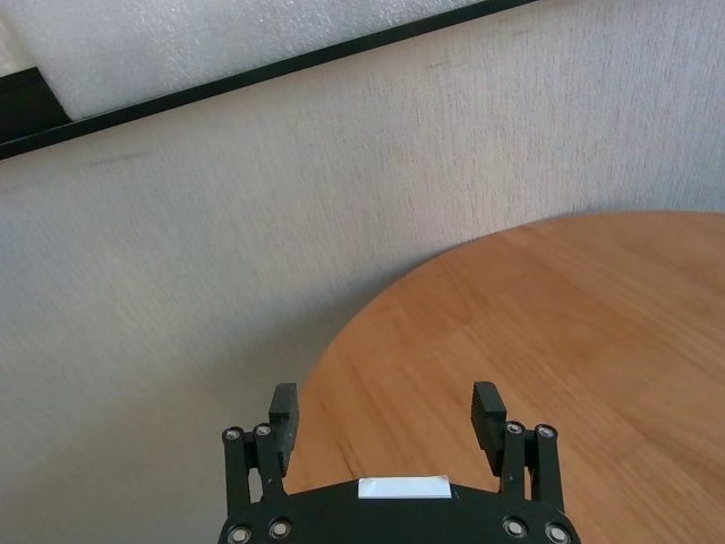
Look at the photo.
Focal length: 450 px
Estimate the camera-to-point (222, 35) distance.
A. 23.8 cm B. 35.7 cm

B

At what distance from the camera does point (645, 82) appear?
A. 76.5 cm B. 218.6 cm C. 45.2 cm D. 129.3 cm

C

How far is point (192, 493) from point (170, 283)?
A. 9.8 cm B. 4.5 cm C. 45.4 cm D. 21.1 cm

C

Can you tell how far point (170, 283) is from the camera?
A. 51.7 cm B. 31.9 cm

A

